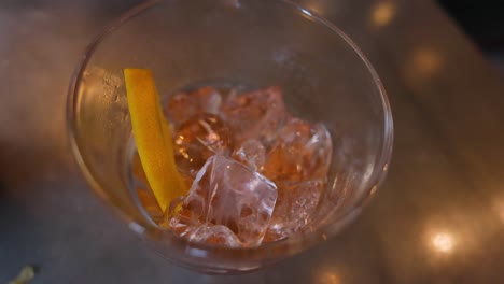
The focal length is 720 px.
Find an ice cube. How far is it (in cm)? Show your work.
Pixel: (228, 201)
Edges: (184, 200), (275, 201)
Span in the image = √((275 - 184)² + (201 - 200)²) = 91 px
Real span ≈ 2.6 cm
Distance from the camera = focal length × real span / span in the image = 720 × 2.6 / 91 = 20.6 cm
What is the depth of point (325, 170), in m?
0.226
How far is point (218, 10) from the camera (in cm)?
23.3
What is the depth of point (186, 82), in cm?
24.5
